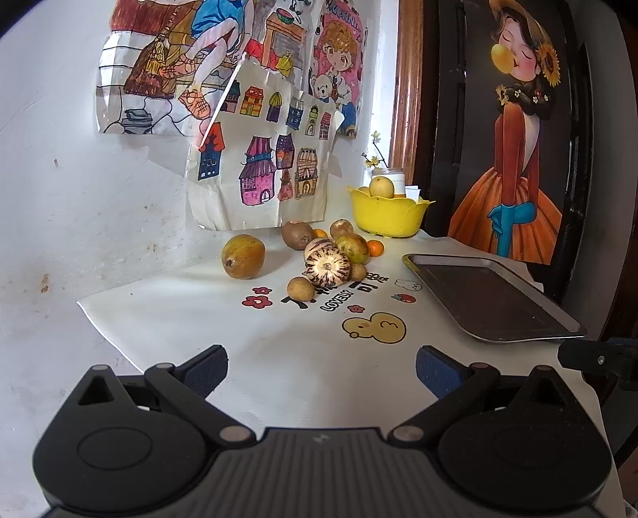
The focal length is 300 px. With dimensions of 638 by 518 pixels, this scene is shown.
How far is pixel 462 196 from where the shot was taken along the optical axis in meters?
0.951

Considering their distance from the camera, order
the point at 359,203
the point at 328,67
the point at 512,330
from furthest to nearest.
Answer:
the point at 359,203
the point at 328,67
the point at 512,330

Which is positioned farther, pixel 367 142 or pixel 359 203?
pixel 367 142

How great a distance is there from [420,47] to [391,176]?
0.442m

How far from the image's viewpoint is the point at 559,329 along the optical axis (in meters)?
0.285

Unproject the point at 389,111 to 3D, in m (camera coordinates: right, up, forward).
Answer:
(0.191, 0.464, 0.724)

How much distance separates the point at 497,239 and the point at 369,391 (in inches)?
42.15

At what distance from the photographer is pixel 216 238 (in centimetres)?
40.9

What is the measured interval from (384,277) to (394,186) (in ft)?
1.010

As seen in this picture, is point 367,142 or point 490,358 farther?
point 367,142

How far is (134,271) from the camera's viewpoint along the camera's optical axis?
0.993ft

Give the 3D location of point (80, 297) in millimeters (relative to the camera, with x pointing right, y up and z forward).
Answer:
(-262, -23, 242)

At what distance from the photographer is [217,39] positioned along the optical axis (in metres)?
0.281

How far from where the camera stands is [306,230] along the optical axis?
19.40 inches

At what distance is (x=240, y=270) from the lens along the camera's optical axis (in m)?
0.327

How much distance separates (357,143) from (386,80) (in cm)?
22.7

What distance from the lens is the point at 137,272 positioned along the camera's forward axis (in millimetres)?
307

